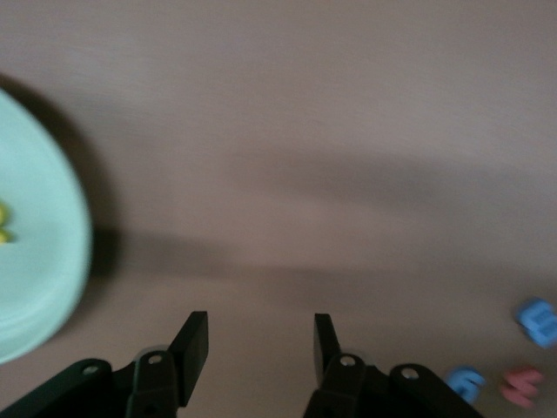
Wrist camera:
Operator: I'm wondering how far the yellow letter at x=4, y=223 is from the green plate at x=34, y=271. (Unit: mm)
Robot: approx. 36 mm
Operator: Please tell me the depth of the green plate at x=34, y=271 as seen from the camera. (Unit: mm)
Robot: approx. 226 mm
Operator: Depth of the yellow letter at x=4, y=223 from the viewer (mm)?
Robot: approx. 219 mm
